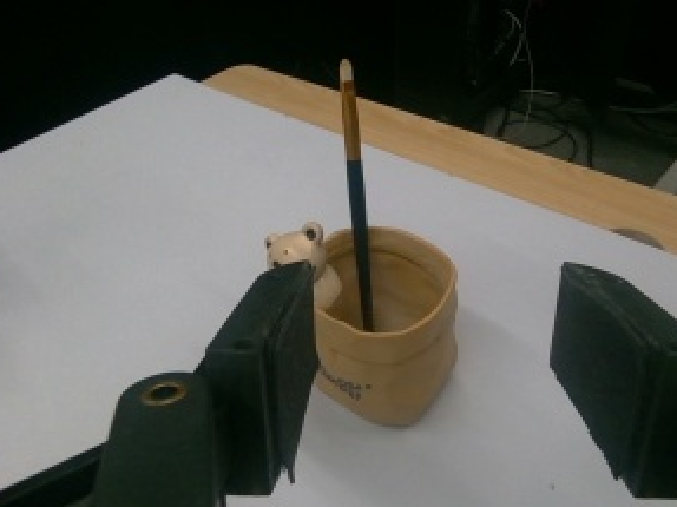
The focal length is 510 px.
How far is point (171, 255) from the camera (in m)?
0.382
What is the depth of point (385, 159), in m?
0.454
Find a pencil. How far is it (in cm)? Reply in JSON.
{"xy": [347, 88], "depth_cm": 23.0}
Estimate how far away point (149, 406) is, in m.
0.065
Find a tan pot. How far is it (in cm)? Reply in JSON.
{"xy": [385, 369], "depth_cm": 23.0}
